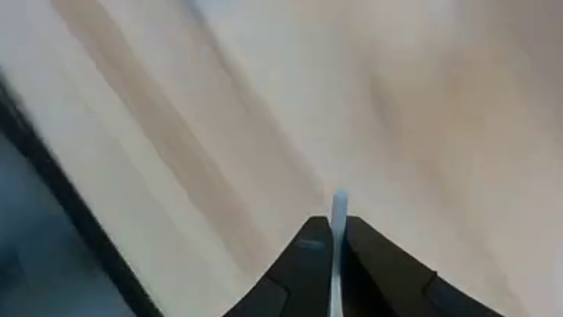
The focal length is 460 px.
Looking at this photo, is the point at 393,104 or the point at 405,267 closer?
the point at 405,267

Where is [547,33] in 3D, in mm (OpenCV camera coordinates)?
(89, -42, 151)

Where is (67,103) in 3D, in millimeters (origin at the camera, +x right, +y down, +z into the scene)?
(-115, -30, 255)

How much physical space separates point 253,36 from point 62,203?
0.548ft

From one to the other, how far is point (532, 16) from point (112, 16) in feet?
0.59

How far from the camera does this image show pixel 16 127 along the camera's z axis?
27.9 centimetres

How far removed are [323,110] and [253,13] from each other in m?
0.05

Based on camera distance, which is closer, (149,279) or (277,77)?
(277,77)

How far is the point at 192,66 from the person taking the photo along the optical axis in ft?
0.70

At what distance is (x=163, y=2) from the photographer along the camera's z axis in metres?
0.21

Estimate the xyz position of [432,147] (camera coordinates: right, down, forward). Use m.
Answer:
(0.059, -0.004, 0.179)

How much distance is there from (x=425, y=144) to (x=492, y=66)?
1.48 inches

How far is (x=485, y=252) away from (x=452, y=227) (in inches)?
0.62

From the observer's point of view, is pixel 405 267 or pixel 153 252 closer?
pixel 405 267

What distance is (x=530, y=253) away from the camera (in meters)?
0.17

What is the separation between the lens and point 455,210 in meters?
0.18

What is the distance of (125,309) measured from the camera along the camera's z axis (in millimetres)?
285

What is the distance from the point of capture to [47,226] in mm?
290

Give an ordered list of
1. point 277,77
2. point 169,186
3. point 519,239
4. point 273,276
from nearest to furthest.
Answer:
point 273,276 < point 519,239 < point 277,77 < point 169,186

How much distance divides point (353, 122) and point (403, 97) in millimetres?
23

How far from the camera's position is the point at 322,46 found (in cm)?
18.6

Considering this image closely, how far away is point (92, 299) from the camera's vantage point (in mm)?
290

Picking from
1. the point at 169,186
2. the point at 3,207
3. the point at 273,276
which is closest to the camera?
the point at 273,276
